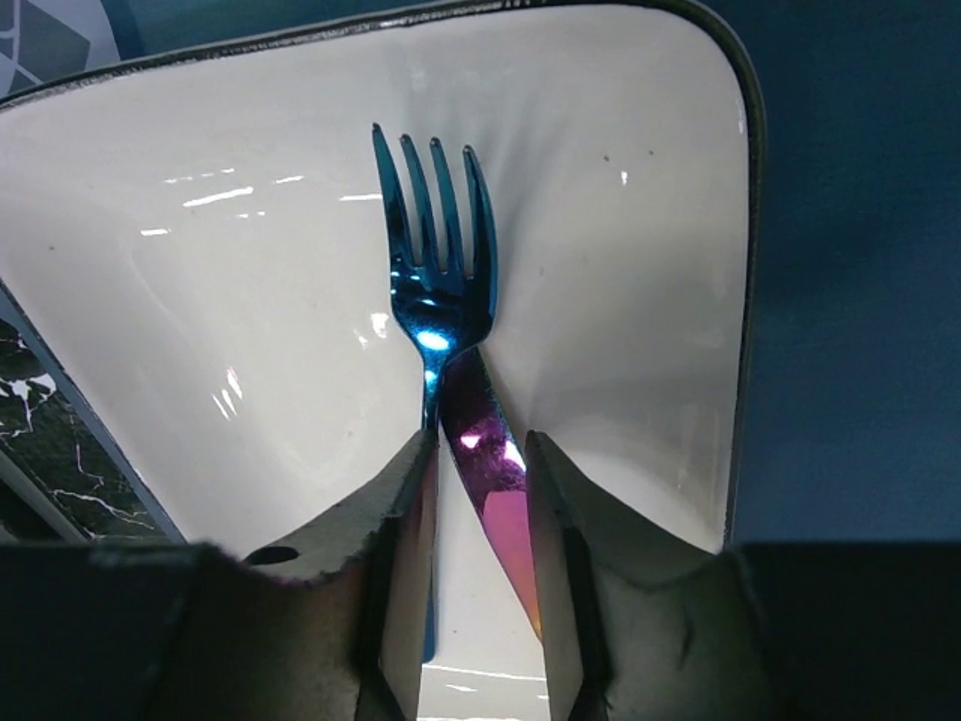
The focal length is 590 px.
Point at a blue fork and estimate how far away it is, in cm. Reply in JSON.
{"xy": [445, 307], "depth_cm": 12.7}
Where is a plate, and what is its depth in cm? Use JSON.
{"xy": [195, 244], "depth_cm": 12.7}
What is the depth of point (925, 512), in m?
0.158
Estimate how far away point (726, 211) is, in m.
0.094
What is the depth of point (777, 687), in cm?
2.9
